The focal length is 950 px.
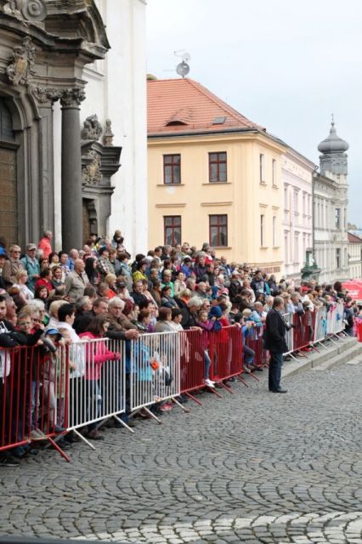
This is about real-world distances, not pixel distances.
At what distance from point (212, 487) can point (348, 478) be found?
4.33 feet

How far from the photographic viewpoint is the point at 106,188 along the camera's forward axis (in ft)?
83.2

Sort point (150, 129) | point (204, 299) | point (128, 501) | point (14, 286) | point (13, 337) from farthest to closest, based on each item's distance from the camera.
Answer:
point (150, 129), point (204, 299), point (14, 286), point (13, 337), point (128, 501)

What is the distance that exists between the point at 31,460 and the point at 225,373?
266 inches

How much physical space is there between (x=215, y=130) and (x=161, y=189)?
13.9 ft

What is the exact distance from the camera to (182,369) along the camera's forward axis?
46.0ft

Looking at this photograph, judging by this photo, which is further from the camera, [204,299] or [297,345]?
[297,345]

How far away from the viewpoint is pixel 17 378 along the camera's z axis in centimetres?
948

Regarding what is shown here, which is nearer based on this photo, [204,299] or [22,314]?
[22,314]

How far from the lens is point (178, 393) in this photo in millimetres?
13648

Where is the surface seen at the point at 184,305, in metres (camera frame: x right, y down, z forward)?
(0.06, 0.56, 15.74)

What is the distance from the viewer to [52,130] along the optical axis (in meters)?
21.2

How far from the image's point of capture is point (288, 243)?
5781 centimetres

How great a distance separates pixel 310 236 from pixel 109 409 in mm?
57492

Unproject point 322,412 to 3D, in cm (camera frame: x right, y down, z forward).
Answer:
(198, 197, 1326)

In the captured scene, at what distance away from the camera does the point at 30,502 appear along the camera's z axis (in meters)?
7.97

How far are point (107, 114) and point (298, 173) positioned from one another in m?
37.3

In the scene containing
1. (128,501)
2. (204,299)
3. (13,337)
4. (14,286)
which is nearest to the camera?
(128,501)

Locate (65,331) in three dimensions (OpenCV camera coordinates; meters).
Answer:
(-1.33, 0.68, 10.86)

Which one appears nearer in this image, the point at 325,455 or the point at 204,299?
the point at 325,455

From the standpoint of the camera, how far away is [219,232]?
48594 millimetres

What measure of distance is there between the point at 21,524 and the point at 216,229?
4175cm

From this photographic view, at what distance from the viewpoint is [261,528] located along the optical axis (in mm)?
7133
